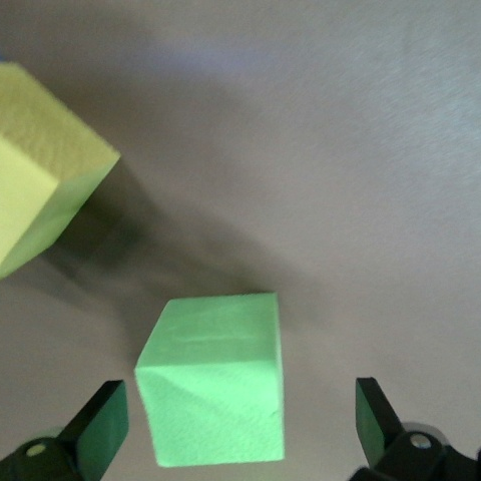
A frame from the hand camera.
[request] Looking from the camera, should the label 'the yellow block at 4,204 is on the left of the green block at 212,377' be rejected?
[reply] no
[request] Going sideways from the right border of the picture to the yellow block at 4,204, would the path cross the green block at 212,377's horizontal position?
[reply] yes
